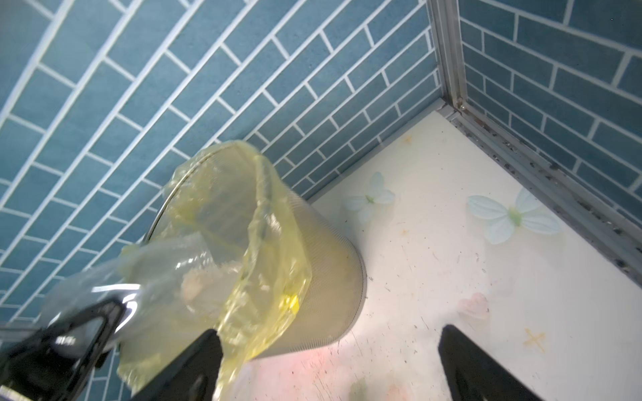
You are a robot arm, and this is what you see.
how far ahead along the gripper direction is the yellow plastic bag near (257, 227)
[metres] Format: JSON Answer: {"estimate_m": 0.10}
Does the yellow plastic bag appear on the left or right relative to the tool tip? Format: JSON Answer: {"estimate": "left"}
